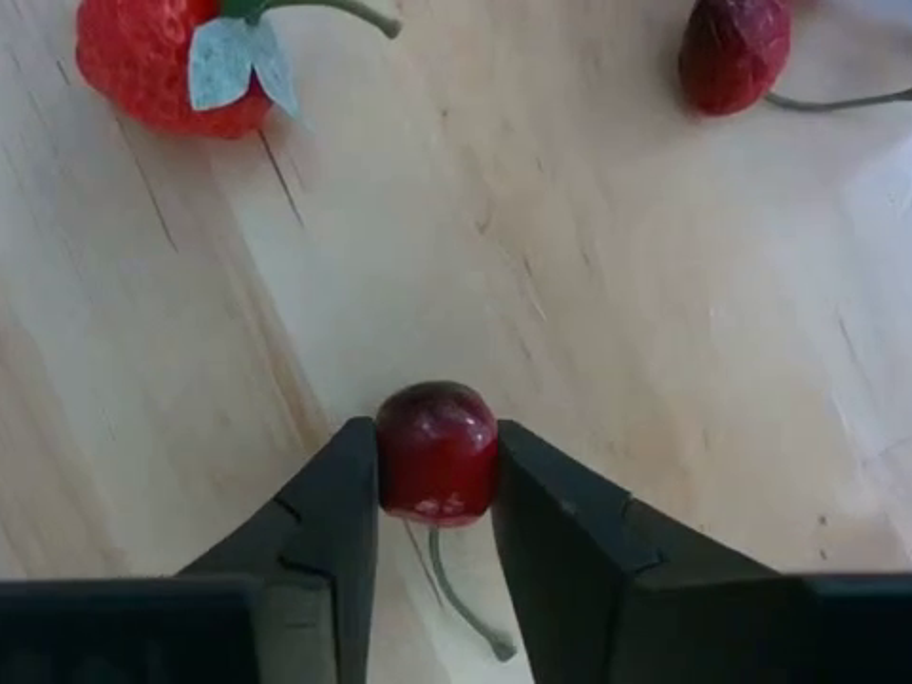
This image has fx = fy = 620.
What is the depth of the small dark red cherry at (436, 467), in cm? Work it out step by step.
Physical size: about 2.3 cm
Edge pixels: (436, 382), (436, 525)
Apparent size = 525 - 382 = 143 px
Distance from the camera = focal length * physical size / apparent size = 620 * 2.3 / 143 = 10.0 cm
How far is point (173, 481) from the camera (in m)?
0.116
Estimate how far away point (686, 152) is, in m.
0.120
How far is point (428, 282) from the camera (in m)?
0.118
